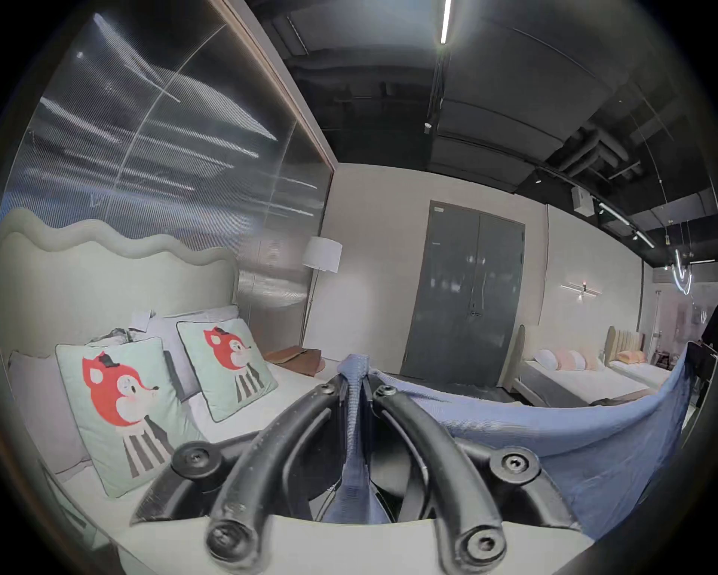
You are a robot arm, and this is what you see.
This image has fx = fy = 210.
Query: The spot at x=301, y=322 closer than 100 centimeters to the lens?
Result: nope
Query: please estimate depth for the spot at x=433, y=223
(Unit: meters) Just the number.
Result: 2.561
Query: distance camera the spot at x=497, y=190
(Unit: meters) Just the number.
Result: 2.408
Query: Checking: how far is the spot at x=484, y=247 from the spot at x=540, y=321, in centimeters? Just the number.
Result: 138.6
